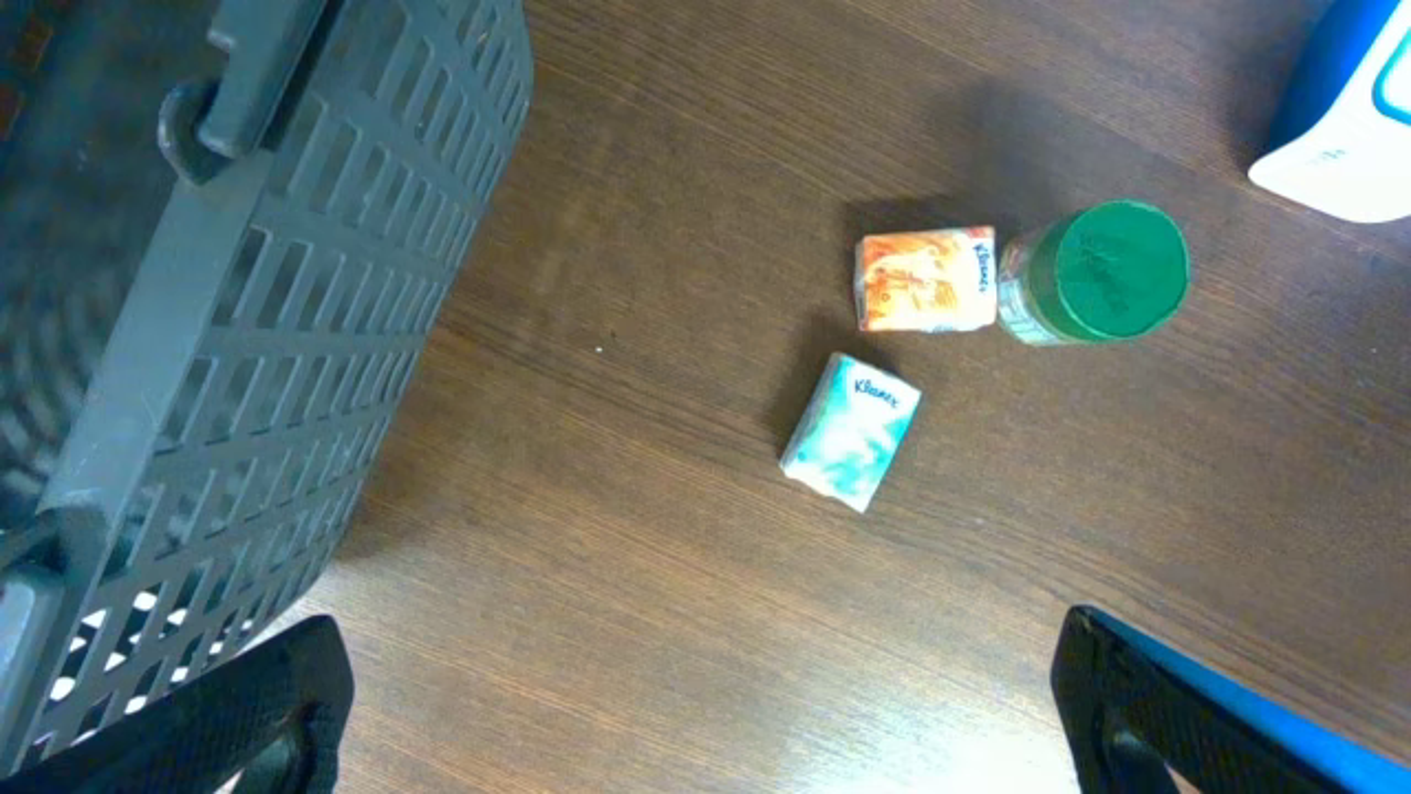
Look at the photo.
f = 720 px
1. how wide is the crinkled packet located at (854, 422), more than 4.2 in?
No.
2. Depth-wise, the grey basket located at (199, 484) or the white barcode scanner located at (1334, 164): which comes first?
The grey basket sits closer.
